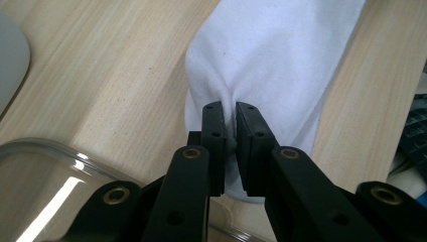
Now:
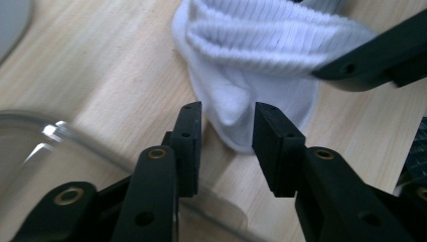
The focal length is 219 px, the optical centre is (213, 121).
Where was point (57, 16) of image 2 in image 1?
[51, 56]
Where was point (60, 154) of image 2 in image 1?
[63, 171]
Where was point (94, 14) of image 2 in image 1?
[80, 49]
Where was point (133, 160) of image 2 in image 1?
[123, 170]
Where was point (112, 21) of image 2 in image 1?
[95, 52]
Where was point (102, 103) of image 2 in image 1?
[93, 123]
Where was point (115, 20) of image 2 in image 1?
[98, 51]
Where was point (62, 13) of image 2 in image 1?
[55, 52]
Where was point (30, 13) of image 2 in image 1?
[30, 57]
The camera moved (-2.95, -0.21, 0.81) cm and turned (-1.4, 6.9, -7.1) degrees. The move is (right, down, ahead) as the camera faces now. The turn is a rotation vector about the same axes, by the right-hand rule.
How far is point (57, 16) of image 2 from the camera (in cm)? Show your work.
Match in image 1: (51, 56)
Lens distortion: small
Corrected for the turn = (51, 56) rotated by (1.4, -6.9, 7.1) degrees = (15, 19)
Parallax in x = 15 - 57 = -42 px
Pixels from centre = 15 - 213 = -198 px
Depth = (focal length * move right - pixels from centre * move ahead) / parallax = (219 * (-2.95) - (-198) * 0.81) / (-42) = (-646.05 - (-160.38)) / (-42) = -485.67 / (-42) = 11.6 cm
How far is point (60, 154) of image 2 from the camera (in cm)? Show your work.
Match in image 1: (63, 171)
Lens distortion: small
Corrected for the turn = (63, 171) rotated by (1.4, -6.9, 7.1) degrees = (16, 148)
Parallax in x = 16 - 60 = -44 px
Pixels from centre = 16 - 213 = -197 px
Depth = (focal length * move right - pixels from centre * move ahead) / parallax = (219 * (-2.95) - (-197) * 0.81) / (-44) = (-646.05 - (-159.57)) / (-44) = -486.48 / (-44) = 11.1 cm
